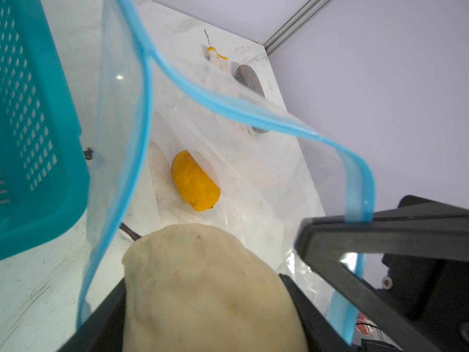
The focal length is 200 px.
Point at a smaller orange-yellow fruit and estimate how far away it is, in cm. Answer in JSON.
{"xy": [198, 189], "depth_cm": 27.4}
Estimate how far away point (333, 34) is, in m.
0.570
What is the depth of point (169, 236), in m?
0.081
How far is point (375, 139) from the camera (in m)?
0.548
